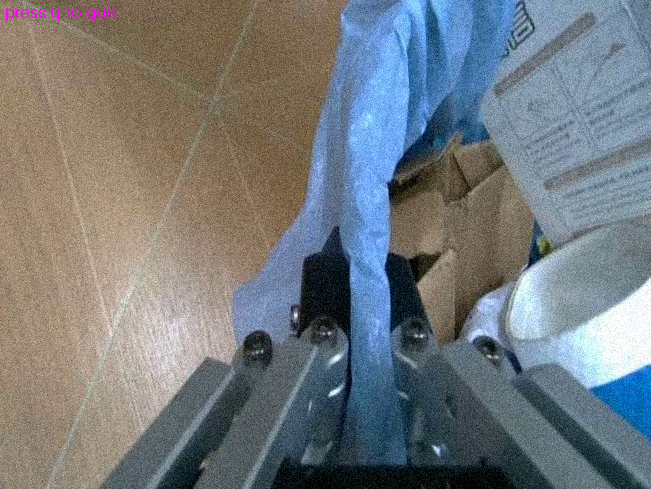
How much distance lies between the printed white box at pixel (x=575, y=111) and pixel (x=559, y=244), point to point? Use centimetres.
Approximately 4.4 cm

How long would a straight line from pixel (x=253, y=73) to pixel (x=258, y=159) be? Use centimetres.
Approximately 8.5 cm

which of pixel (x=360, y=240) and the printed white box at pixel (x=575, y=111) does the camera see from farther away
The printed white box at pixel (x=575, y=111)

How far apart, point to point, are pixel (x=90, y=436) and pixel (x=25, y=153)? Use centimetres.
Approximately 20.1 cm

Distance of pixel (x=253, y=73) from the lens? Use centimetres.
Approximately 38.1 cm

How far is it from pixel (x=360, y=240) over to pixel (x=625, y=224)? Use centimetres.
Approximately 10.1 cm

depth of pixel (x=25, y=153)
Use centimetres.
Approximately 29.7 cm

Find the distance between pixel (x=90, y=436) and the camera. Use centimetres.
Approximately 26.0 cm

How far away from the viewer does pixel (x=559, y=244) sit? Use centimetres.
Approximately 14.0 cm

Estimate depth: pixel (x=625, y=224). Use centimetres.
Approximately 11.6 cm

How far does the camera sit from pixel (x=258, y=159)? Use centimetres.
Approximately 35.5 cm

